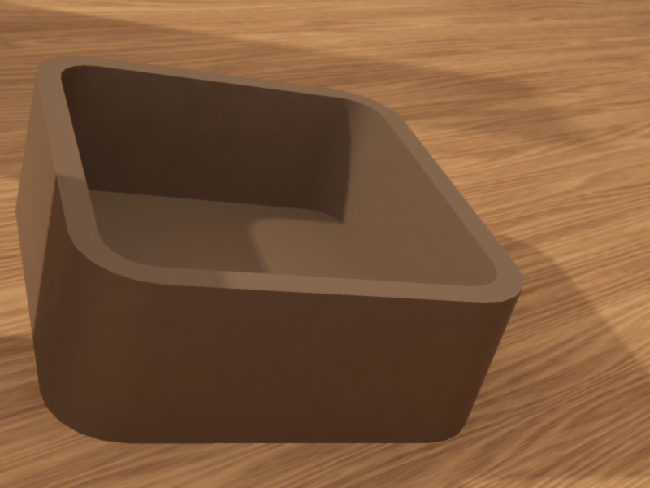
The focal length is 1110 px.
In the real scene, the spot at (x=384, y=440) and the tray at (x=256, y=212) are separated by 4.5 in, point to point.
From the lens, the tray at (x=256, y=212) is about 15.0 in away.
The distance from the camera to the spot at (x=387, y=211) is 14.2 in.
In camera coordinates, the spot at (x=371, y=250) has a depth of 14.6 in.
